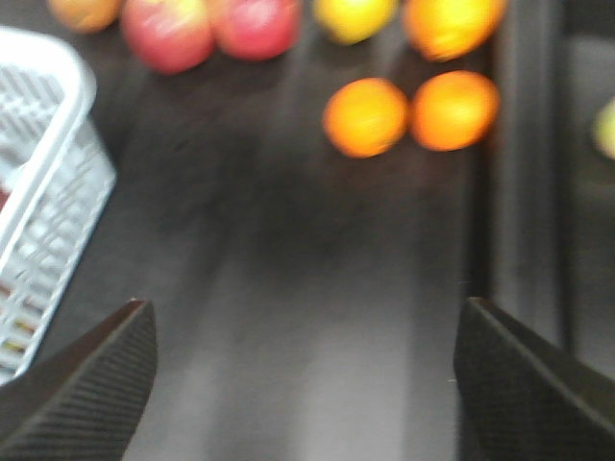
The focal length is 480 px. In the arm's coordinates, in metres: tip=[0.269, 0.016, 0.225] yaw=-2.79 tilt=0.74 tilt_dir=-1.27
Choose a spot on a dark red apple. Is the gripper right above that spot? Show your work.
Dark red apple: at (167, 33)
Going straight down, the gripper lands at: (283, 380)
Gap right in the image ≈ -0.127 m
Gap up in the image ≈ 0.329 m
Image right, in the arm's axes = (cos(yaw), sin(yaw)) = (cos(-2.79), sin(-2.79)) = (-0.939, -0.344)
Image up, in the arm's axes = (-sin(yaw), cos(yaw)) = (0.344, -0.939)
Move = gap right × image right + gap up × image up = -0.127 × (-0.939, -0.344) + 0.329 × (0.344, -0.939) = (0.232, -0.265) m
Goal = tip + move = (0.269, 0.016) + (0.232, -0.265) = (0.501, -0.249) m
Length of the move = √(0.232² + (-0.265)²) = 0.352 m
Lined up (within 0.02 m)? 0.352 ≥ 0.02, so no
